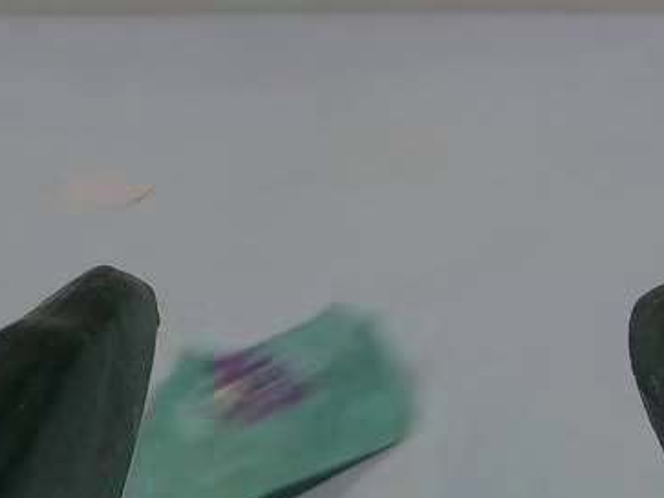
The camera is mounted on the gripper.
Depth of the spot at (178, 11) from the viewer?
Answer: Along the camera's viewing axis, the spot at (178, 11) is 85.0 cm out.
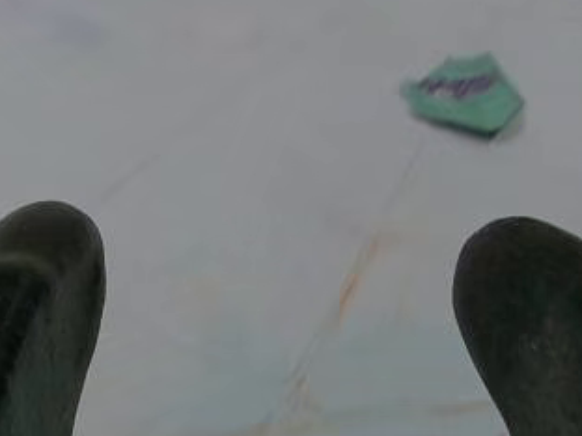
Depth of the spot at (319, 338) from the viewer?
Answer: Along the camera's viewing axis, the spot at (319, 338) is 25.8 cm out.
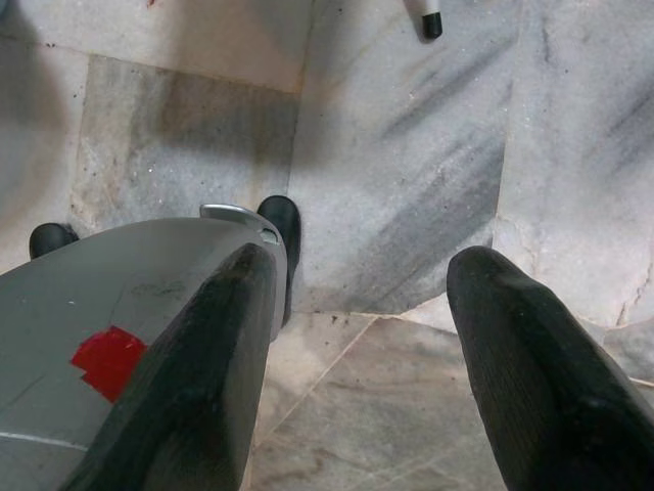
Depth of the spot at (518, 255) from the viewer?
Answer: Along the camera's viewing axis, the spot at (518, 255) is 64.1 cm out.
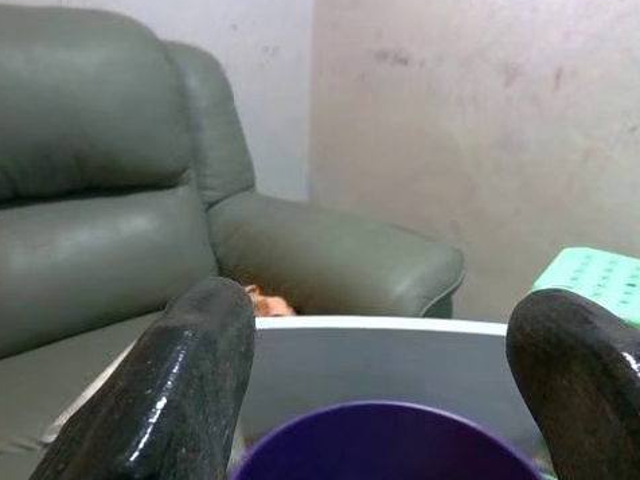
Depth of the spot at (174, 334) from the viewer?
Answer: Along the camera's viewing axis, the spot at (174, 334) is 7.6 cm out.
